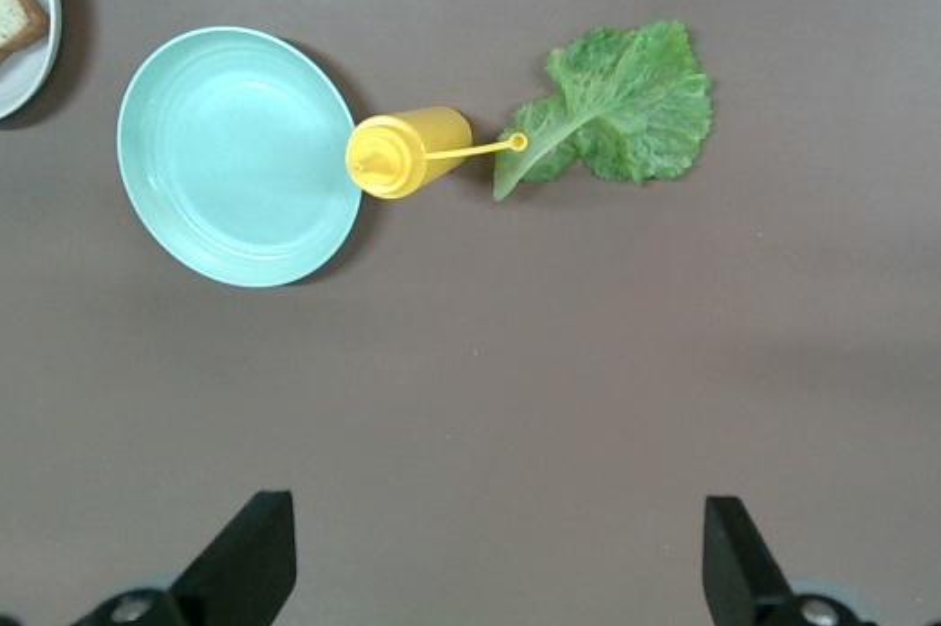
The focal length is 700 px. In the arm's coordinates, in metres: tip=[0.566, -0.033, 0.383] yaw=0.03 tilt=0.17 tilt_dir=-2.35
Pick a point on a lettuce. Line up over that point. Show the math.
Lettuce: at (620, 107)
Spot straight below the gripper: (593, 220)
Error right in the picture ≈ 0.020 m
Error up in the picture ≈ 0.085 m
Picture right, in the arm's axes = (cos(yaw), sin(yaw)) = (cos(0.03), sin(0.03)) = (1.000, 0.030)
Picture up, in the arm's axes = (-sin(yaw), cos(yaw)) = (-0.030, 1.000)
Move = error right × picture right + error up × picture up = 0.020 × (1.000, 0.030) + 0.085 × (-0.030, 1.000) = (0.017, 0.086) m
Goal = tip + move = (0.566, -0.033) + (0.017, 0.086) = (0.583, 0.053) m
Distance to move = √(0.017² + 0.086²) = 0.088 m
Lined up before the move (within 0.02 m)? 0.088 ≥ 0.02, so no
